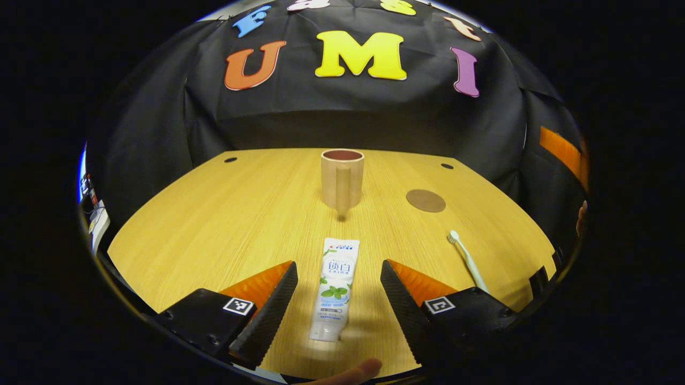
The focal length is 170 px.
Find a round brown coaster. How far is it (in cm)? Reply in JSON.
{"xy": [424, 199], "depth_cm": 32.9}
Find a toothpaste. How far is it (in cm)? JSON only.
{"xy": [341, 249], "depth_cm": 21.1}
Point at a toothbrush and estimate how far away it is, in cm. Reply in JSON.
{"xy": [453, 237], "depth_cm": 22.3}
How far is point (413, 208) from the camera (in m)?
0.304
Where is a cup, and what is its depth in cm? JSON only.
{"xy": [339, 193], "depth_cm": 25.4}
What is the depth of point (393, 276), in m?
0.113
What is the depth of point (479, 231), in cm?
24.2
